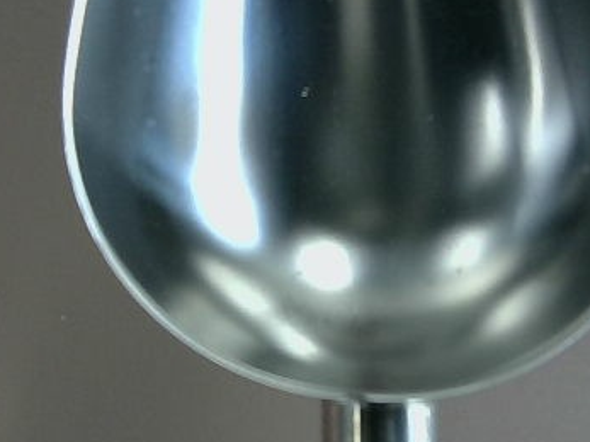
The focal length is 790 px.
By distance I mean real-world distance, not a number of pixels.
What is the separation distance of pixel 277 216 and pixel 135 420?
18.0 centimetres

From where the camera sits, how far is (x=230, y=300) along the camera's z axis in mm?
126

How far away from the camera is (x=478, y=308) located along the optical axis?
0.419ft

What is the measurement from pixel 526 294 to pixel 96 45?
8.2 cm

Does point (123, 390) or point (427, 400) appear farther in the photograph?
point (123, 390)

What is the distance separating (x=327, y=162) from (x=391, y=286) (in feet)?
0.077

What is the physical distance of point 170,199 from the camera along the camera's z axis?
0.131m

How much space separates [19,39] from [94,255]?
0.088 m

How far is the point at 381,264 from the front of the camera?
13.0 cm

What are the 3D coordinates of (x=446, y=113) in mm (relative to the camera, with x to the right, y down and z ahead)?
(26, -18, 134)

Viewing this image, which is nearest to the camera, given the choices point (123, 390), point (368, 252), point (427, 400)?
point (427, 400)

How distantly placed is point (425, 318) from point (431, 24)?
49mm

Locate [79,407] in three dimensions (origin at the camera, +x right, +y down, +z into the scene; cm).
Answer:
(-7.9, 6.8, 28.6)

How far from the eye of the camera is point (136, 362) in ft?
0.950

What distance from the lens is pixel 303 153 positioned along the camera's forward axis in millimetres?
132

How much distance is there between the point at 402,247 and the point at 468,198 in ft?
0.047

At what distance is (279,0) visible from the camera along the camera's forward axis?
134 mm

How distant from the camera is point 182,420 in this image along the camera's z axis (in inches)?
11.27

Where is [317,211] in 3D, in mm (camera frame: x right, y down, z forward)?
(4, -2, 132)

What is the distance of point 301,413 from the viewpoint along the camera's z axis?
288 mm

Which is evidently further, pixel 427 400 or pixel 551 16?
pixel 551 16

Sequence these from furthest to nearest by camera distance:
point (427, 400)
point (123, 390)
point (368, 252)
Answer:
point (123, 390) → point (368, 252) → point (427, 400)
